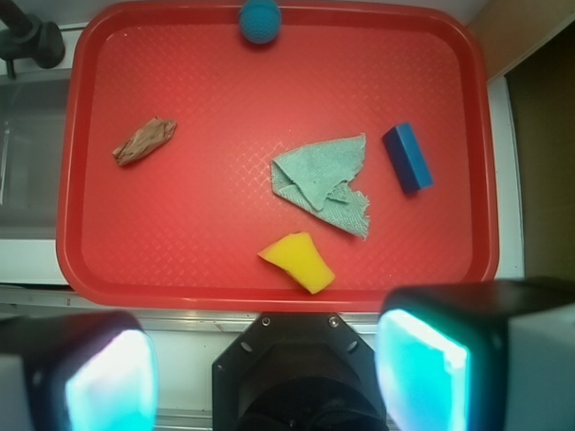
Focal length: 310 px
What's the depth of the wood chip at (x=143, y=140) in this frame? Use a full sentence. The wood chip at (x=143, y=140) is at a depth of 0.271 meters.
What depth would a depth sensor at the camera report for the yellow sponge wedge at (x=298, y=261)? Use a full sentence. The z-distance from the camera to the yellow sponge wedge at (x=298, y=261) is 0.258 meters.
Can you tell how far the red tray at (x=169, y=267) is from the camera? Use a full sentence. The distance between the lens and the red tray at (x=169, y=267) is 0.276 meters.
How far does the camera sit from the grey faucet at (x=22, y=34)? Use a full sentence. The photo places the grey faucet at (x=22, y=34) at a depth of 0.257 meters.
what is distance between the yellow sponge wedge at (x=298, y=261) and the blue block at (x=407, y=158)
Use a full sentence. Taking depth into account, the yellow sponge wedge at (x=298, y=261) and the blue block at (x=407, y=158) are 0.133 meters apart.
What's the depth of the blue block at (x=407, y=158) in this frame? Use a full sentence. The blue block at (x=407, y=158) lies at roughly 0.281 meters from the camera.
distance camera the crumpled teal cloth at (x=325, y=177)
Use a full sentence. Relative to the camera, the crumpled teal cloth at (x=325, y=177) sits at a depth of 0.283 meters.
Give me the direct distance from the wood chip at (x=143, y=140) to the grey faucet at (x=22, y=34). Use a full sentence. The actual distance between the wood chip at (x=143, y=140) and the grey faucet at (x=22, y=34) is close to 0.162 meters.
